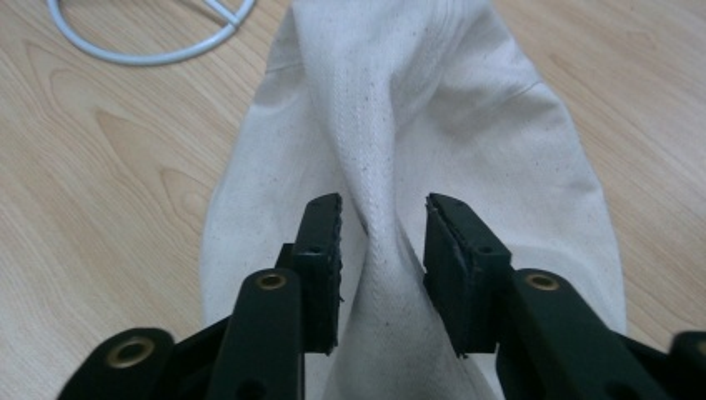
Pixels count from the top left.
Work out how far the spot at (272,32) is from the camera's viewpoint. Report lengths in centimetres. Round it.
23 cm
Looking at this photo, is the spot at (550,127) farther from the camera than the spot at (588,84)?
No
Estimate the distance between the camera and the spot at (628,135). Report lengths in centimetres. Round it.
22 cm
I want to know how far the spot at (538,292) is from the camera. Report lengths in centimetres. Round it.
7 cm
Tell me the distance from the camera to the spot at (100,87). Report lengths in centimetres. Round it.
22 cm
